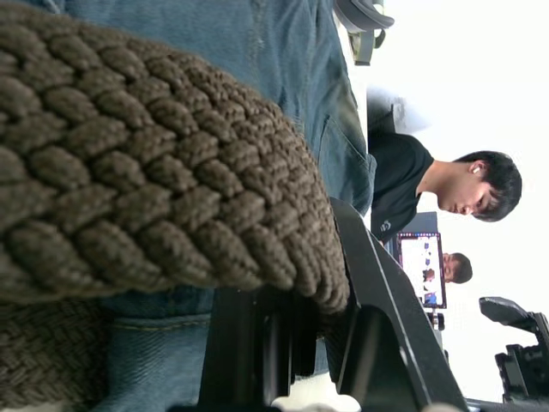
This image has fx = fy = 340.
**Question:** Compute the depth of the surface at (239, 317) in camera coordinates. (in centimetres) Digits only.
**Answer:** 6.0

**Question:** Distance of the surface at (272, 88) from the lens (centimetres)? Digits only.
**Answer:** 25.2

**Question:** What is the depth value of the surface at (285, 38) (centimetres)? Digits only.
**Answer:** 27.2

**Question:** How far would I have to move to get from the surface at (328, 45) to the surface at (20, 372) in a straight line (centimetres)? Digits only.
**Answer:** 38.2

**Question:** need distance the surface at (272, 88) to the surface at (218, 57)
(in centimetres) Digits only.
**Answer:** 6.6

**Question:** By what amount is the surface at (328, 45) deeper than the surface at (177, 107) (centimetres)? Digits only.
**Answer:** 31.4

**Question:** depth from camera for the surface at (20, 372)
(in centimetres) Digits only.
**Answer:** 7.5

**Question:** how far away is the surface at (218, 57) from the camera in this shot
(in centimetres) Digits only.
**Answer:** 19.3

